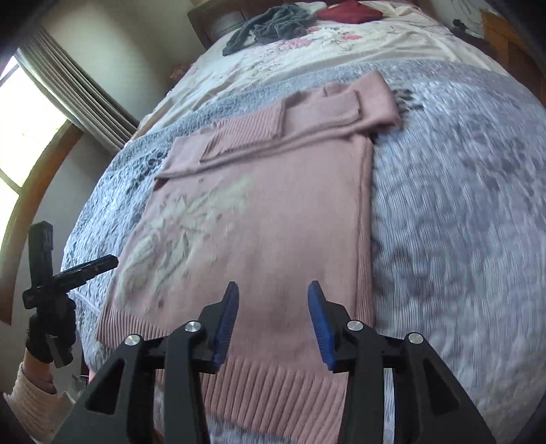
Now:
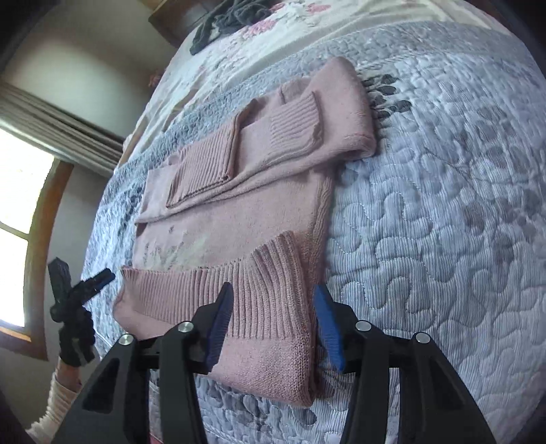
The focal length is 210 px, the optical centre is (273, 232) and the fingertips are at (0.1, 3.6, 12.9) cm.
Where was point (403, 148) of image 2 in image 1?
[419, 127]
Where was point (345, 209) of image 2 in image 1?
[383, 155]
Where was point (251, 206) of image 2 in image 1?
[298, 157]
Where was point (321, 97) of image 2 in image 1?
[360, 94]
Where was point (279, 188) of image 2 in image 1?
[327, 144]
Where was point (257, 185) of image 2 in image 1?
[307, 142]
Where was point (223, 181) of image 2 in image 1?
[271, 139]
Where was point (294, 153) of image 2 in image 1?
[340, 123]
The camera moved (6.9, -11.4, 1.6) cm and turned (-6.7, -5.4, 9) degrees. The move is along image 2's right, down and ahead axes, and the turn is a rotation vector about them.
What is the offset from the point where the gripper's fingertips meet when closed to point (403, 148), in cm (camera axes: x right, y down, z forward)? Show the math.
Same point in image 1: (419, 127)
Lens distortion: too large to triangulate
Depth by eye ≈ 14.8 cm
Right of the camera ≈ 11.5 cm
Down from the camera ≈ -7.4 cm
From the fingertips = (right, down, depth) − fingertips = (11.5, -7.4, 14.8) − (0.1, 3.6, 12.9) = (11.4, -11.0, 1.9) cm
Between the fingers? no
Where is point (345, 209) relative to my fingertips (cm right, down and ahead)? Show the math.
Same point in image 1: (383, 155)
Lens distortion: too large to triangulate
Depth by eye ≈ 16.9 cm
Right of the camera ≈ 6.1 cm
Down from the camera ≈ -2.0 cm
From the fingertips = (right, down, depth) − fingertips = (6.1, -2.0, 16.9) − (0.1, 3.6, 12.9) = (6.0, -5.6, 4.0) cm
Between the fingers? no
